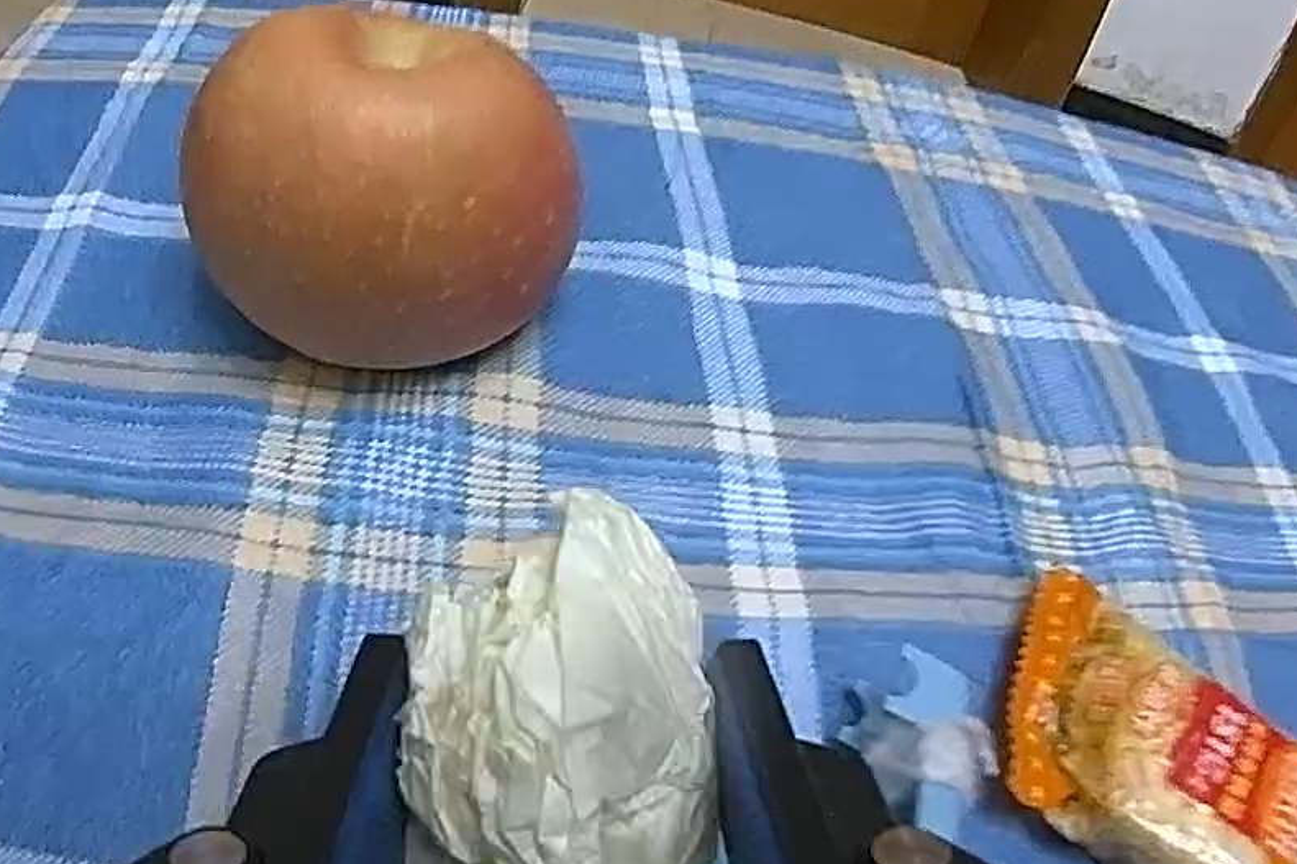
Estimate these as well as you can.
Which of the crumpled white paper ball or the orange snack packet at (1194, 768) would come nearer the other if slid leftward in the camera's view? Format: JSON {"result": "the orange snack packet"}
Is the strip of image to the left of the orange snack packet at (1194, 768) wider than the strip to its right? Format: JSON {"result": "yes"}
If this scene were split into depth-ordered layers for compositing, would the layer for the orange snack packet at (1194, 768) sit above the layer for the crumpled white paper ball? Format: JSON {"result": "no"}
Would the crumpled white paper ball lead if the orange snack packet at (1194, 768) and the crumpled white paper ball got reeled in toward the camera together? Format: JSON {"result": "yes"}
